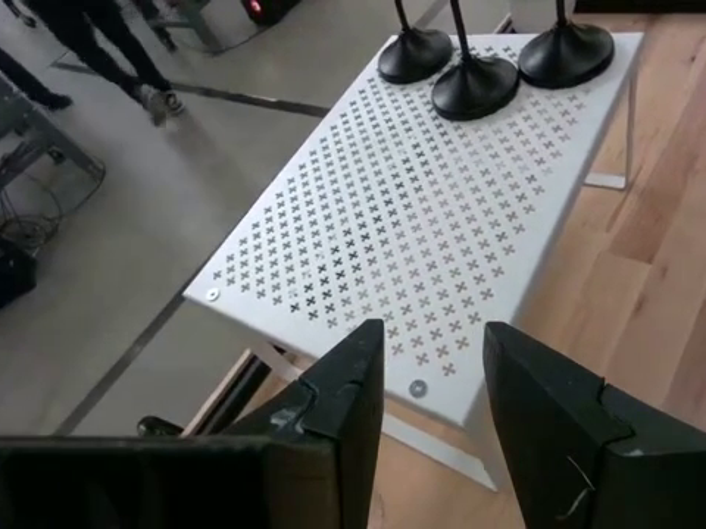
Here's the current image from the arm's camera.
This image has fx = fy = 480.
> Need depth of the point at <44, 325> from the camera. No need to be exact.
About 7 feet
> What is the distance between the camera and the point at <2, 331>? No need to be exact.
About 7 feet
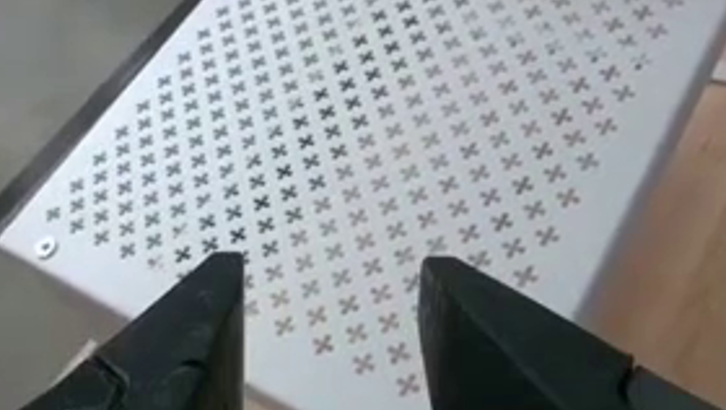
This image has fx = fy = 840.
> Need depth of the point at <19, 328> from the camera. No need to be exact.
About 5 feet
> What is the distance between the camera and the point at <426, 232>? No need to be exact.
About 1 foot
